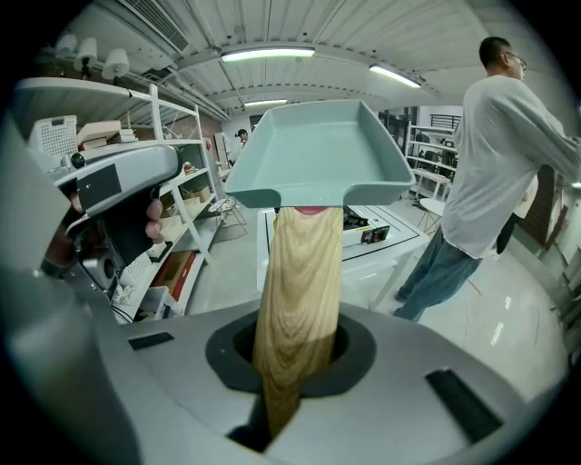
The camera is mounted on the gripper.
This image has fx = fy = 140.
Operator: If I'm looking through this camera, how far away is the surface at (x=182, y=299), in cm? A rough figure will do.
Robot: It's roughly 97 cm from the lens.
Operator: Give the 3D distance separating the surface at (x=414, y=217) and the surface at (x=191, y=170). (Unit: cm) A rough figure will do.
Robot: My estimate is 364 cm.
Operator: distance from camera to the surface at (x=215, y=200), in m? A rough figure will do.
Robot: About 2.16 m.
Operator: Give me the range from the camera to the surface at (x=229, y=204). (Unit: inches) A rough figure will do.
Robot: It's 74 in away.
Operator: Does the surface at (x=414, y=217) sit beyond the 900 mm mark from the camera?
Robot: yep
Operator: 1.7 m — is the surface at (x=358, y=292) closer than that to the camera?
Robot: yep
